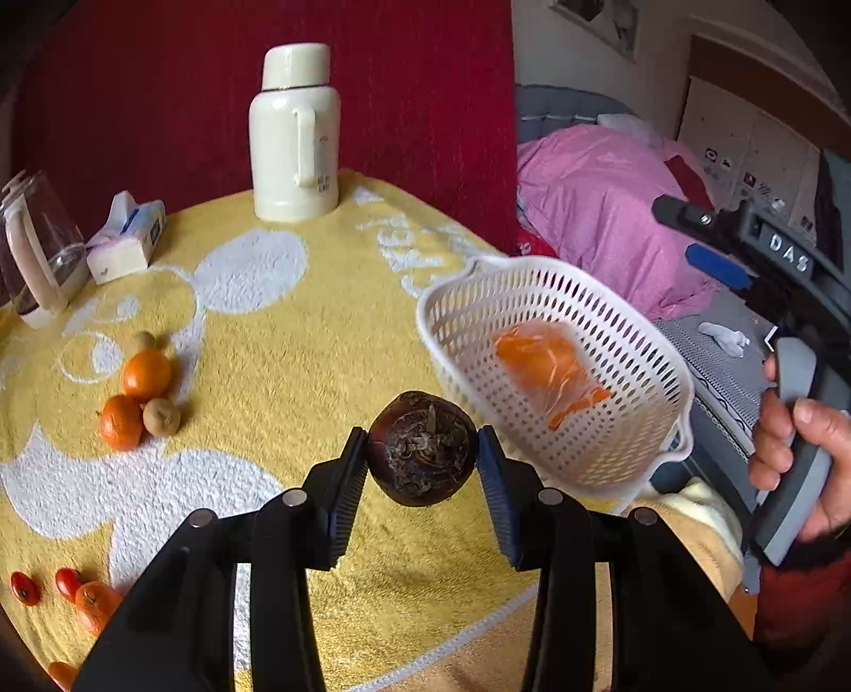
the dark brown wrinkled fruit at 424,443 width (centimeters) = 4
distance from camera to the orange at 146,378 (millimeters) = 170
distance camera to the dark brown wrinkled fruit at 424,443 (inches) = 4
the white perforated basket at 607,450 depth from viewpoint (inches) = 8
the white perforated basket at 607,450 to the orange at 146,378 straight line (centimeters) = 33
